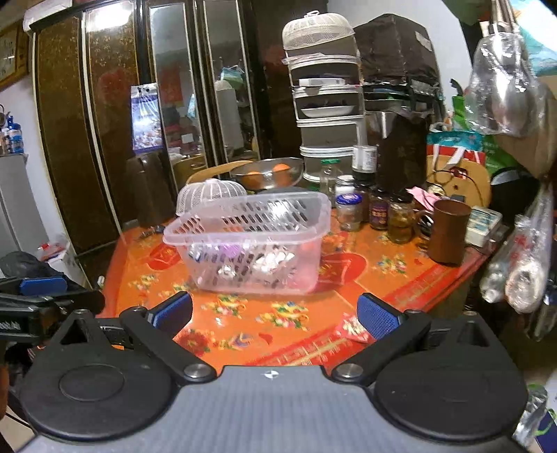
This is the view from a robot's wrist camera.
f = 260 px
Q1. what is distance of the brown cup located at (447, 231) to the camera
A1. 41.9 centimetres, roughly.

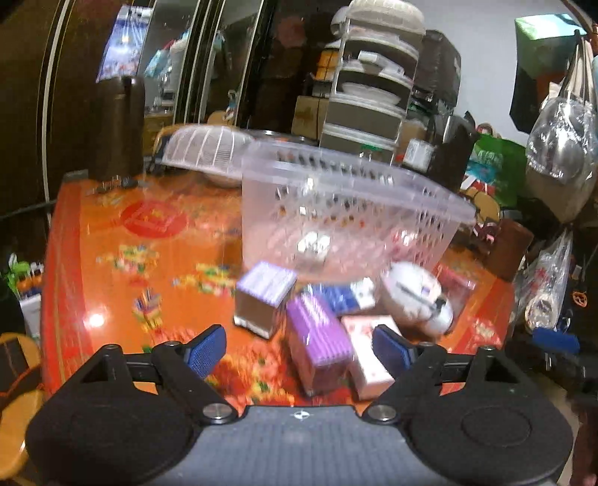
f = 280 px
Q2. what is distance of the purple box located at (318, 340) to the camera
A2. 18.7 centimetres, roughly.

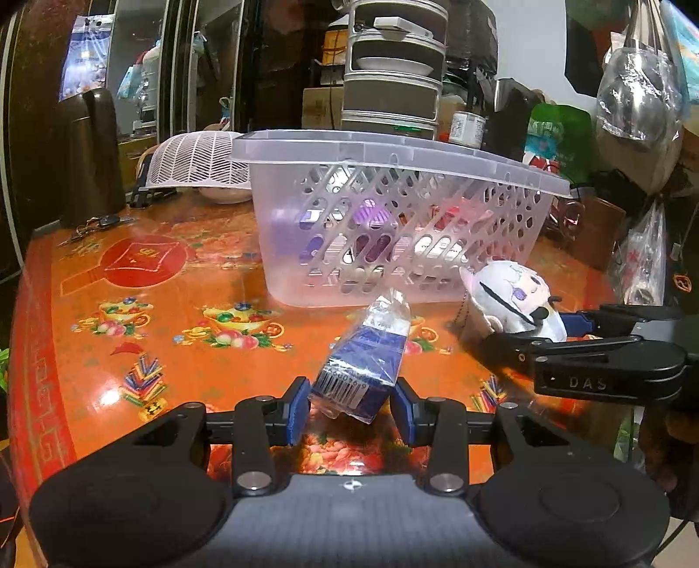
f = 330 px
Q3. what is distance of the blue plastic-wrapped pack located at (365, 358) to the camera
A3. 14.2 centimetres, roughly.

